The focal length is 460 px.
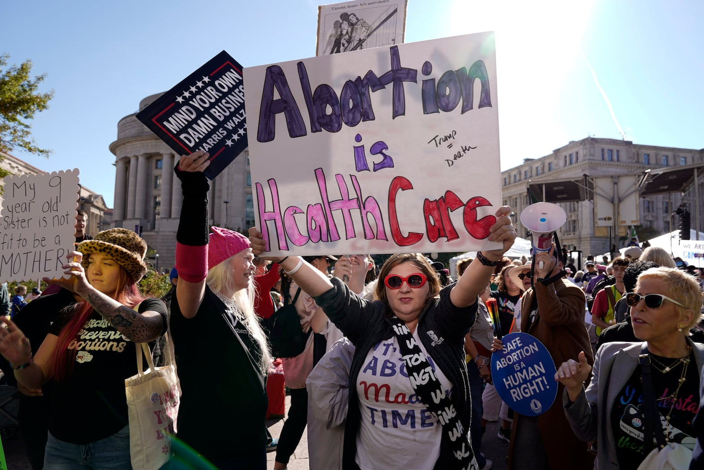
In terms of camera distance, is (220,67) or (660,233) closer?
(220,67)

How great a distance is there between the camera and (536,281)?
329 cm

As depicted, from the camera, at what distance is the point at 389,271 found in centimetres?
255

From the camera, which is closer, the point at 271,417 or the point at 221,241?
the point at 221,241

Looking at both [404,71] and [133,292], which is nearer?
[404,71]

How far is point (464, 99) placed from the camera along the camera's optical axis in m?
2.18

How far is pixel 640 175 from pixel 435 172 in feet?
42.4

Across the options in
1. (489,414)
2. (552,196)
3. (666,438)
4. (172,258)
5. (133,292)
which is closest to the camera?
(666,438)

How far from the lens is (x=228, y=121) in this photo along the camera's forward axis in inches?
94.8

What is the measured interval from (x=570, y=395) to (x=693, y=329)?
889 mm

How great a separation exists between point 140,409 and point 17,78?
15.1 m

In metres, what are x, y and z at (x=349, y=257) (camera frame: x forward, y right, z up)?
(4.15, -0.02, -0.20)

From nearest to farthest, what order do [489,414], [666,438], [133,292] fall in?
[666,438] → [133,292] → [489,414]

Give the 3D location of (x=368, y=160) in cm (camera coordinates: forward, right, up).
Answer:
(229, 8, 37)

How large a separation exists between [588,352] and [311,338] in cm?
221

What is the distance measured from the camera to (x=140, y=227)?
43.2 m

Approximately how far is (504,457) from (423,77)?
4103mm

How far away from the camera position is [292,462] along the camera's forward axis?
458 centimetres

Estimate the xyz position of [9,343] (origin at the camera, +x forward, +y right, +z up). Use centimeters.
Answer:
(230, -170, -54)

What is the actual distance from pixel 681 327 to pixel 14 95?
16515 millimetres

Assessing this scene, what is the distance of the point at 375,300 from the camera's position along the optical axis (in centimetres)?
267

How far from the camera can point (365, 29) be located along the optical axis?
3.15 meters

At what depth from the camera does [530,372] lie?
307 cm
